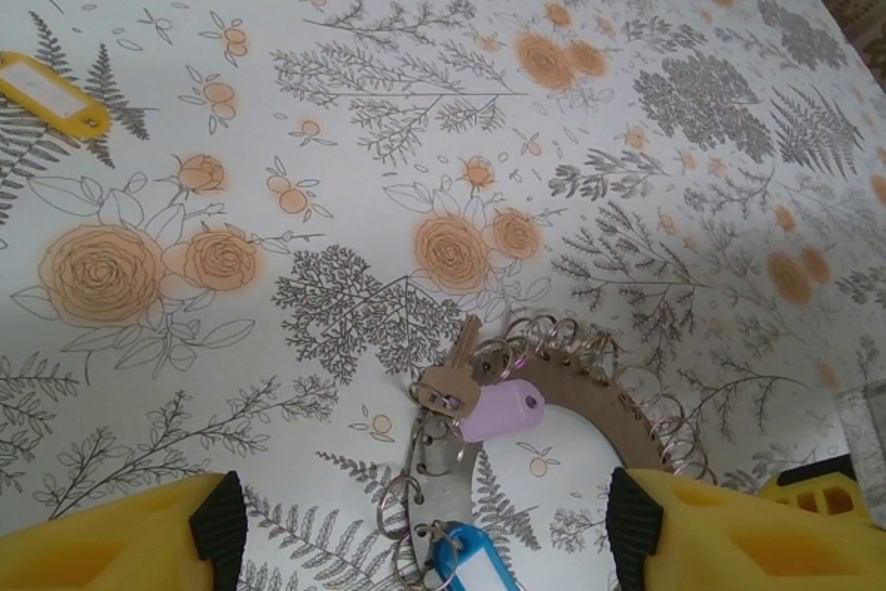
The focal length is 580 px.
vertically in the picture, does the yellow-tagged brass key at (43,89) go down or up to reach the lilac-tagged key at (497,412)? down
In image coordinates, is the end effector's position left of the lilac-tagged key at (497,412)? (Y/N) Y
Is the gripper to the right or left of the yellow-tagged brass key at (43,89) in the image? right
Toward which side edge of the image should the blue-tagged key at (483,590) be moved to line up with the gripper? left
To get to the lilac-tagged key at (497,412), what vertical direction in the photo does the blue-tagged key at (483,590) need to move in? up
